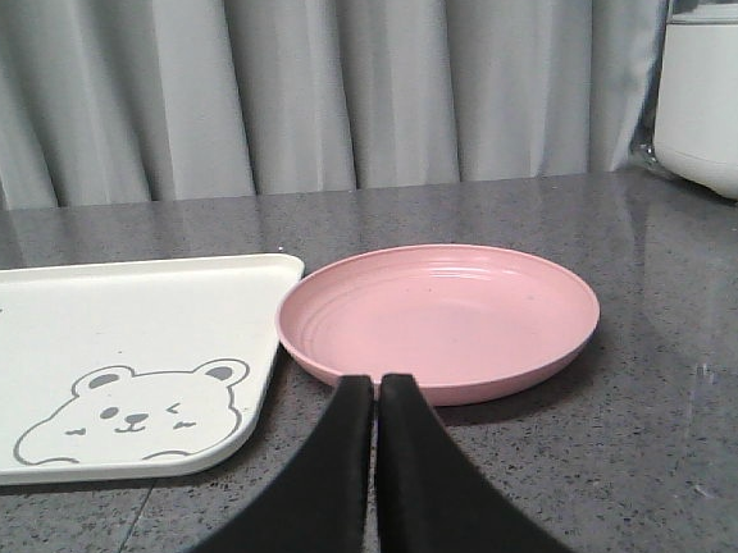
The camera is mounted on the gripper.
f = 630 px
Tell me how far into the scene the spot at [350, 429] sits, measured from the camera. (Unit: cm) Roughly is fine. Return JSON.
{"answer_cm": 9}
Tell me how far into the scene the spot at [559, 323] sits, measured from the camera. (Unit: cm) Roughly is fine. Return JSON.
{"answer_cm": 39}
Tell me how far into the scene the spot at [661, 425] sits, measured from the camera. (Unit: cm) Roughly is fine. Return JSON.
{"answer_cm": 31}
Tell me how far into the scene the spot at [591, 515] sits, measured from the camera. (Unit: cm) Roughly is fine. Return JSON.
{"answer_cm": 26}
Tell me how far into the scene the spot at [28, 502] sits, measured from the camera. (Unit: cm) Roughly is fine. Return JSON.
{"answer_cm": 30}
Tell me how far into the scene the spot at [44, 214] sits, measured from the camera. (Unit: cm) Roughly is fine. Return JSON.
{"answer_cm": 78}
